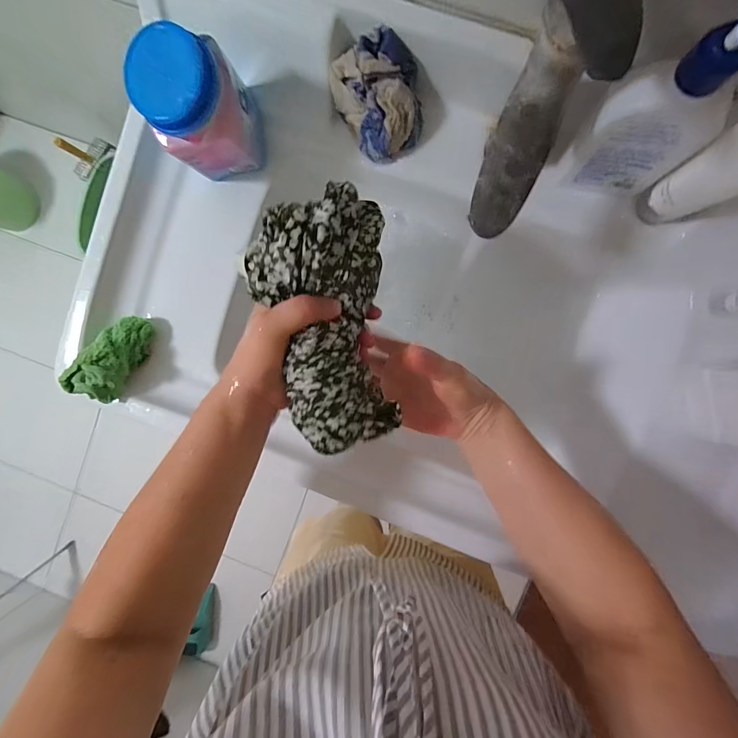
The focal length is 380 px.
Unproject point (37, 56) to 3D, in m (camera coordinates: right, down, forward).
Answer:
(-1.062, -1.002, 1.211)

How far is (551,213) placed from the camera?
0.420 metres

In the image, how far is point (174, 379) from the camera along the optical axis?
0.463 meters

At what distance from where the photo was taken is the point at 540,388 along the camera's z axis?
49.9cm

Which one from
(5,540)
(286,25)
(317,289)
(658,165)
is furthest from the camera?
(5,540)

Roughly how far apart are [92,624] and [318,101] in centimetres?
49.3

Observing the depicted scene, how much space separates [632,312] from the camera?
1.459 feet

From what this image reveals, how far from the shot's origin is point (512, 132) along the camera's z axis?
0.276m

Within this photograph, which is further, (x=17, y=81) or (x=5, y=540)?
(x=5, y=540)

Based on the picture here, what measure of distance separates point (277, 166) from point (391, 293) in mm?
199

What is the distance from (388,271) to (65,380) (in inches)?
15.22

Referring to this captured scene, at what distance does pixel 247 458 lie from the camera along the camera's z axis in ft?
1.013

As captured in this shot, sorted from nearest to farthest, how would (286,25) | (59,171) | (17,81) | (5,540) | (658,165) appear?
(658,165)
(286,25)
(17,81)
(59,171)
(5,540)

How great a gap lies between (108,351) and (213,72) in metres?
0.289

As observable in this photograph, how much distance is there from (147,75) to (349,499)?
41.9 centimetres

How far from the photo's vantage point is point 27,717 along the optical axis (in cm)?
20.8

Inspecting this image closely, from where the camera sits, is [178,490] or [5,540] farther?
[5,540]

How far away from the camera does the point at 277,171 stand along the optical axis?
434 mm

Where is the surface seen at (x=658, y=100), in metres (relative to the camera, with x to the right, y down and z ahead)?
(0.205, -0.190, 0.268)

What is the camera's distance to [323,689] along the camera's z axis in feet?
0.705

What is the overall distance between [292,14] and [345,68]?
68 millimetres

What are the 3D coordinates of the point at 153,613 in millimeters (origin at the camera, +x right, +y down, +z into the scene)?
(-153, 173, 267)

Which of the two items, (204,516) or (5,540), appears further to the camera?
(5,540)
